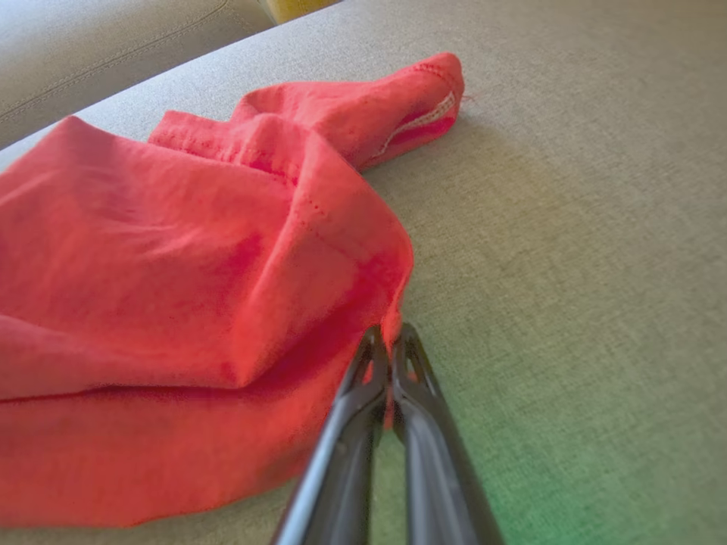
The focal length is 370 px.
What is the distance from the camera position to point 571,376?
10.3 cm

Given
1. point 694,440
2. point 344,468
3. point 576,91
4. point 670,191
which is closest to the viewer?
point 344,468

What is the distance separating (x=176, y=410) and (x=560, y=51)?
233 mm

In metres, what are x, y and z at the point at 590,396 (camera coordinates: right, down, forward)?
(0.062, 0.034, 0.100)

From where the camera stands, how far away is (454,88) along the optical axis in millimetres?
154

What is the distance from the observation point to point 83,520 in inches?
4.24

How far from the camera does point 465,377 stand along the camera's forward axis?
0.110 metres

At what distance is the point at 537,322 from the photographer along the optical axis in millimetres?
114

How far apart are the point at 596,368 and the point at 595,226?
0.051m

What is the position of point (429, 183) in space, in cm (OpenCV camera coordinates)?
(2.7, -3.6, 15.4)

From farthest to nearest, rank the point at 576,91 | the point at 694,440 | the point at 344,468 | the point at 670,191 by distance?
the point at 576,91 → the point at 670,191 → the point at 694,440 → the point at 344,468

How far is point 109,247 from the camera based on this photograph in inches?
5.03

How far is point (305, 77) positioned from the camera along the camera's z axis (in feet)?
0.717

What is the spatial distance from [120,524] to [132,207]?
0.102 m

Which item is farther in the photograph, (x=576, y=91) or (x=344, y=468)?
(x=576, y=91)

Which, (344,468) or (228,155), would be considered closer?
(344,468)

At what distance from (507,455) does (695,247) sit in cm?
9.2

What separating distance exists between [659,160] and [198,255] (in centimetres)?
17.1

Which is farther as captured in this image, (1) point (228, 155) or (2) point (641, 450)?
(1) point (228, 155)

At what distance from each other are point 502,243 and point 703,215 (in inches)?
2.72

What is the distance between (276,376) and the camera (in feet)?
0.381

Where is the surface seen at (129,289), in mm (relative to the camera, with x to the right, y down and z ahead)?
(-74, 5, 124)

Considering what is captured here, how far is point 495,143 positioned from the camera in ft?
0.519
